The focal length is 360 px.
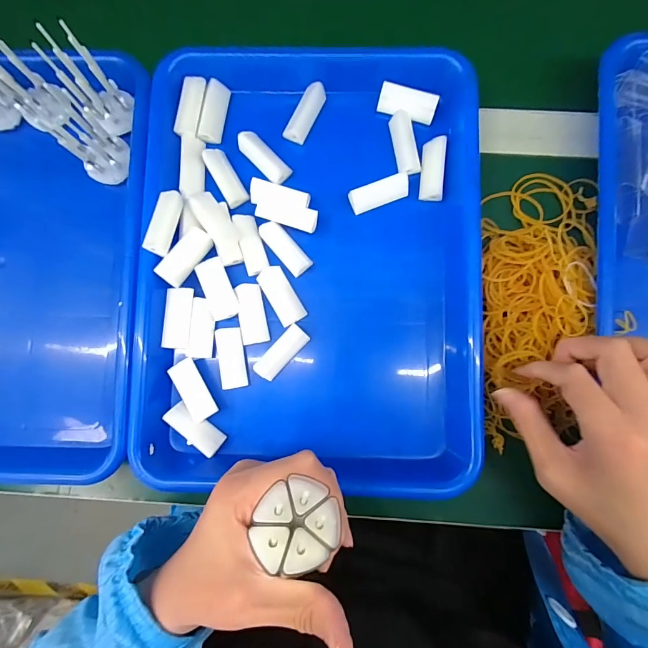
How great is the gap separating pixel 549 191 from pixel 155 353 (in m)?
0.338

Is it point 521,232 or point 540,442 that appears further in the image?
point 521,232

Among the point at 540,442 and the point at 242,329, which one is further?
the point at 242,329

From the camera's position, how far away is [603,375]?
213 mm

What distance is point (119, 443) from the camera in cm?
25.3

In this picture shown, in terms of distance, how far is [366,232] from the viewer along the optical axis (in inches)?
11.31

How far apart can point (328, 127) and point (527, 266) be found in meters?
0.191

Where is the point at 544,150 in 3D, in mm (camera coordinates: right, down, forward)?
(186, -147, 300)

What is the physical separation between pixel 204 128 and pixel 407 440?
294mm

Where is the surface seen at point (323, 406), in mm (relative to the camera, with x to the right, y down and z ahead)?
(0, 65, 281)

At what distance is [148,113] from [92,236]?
5.54 inches

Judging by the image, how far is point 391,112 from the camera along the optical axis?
0.928ft

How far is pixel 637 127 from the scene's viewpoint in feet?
0.897

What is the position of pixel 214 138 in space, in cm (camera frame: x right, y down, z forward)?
(-8.9, -15.1, 28.9)

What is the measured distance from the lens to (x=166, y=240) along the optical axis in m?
0.262

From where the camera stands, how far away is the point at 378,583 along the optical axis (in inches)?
9.41

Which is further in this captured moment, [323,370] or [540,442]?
[323,370]

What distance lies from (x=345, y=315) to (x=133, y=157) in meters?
0.204

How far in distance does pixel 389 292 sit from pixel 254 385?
129 millimetres

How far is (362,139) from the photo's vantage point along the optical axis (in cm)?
29.1

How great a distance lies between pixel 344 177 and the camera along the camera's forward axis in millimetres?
289
